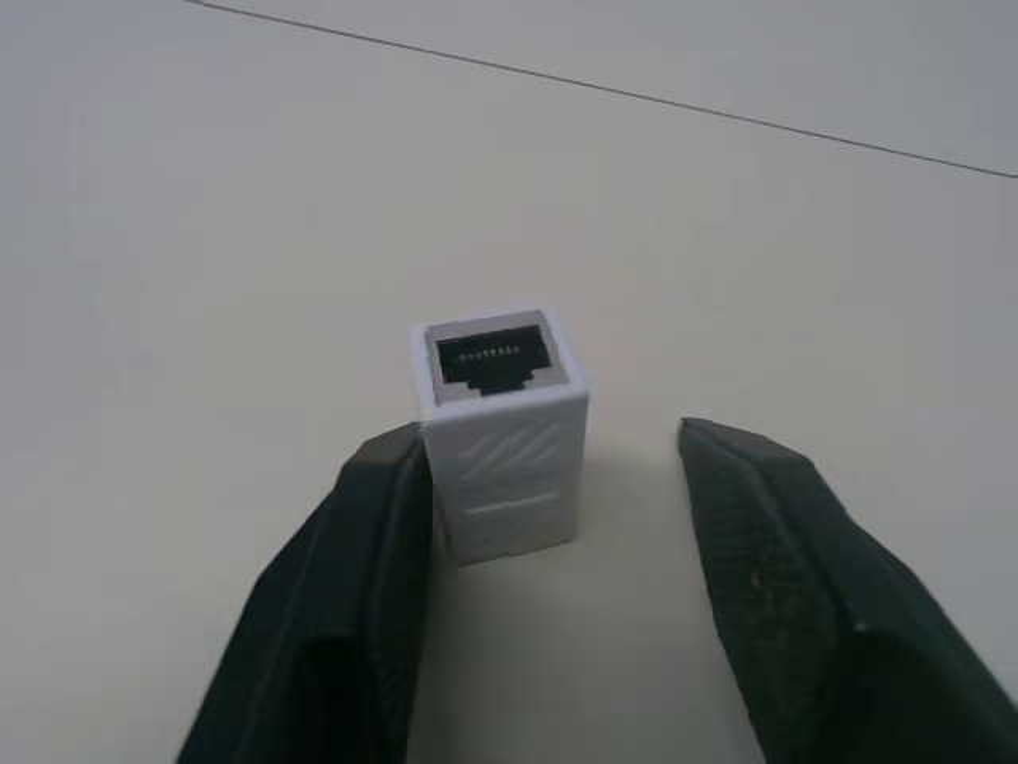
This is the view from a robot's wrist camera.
true width of the white coupler: 0.8 inches
approx. length of the white coupler: 1.4 inches
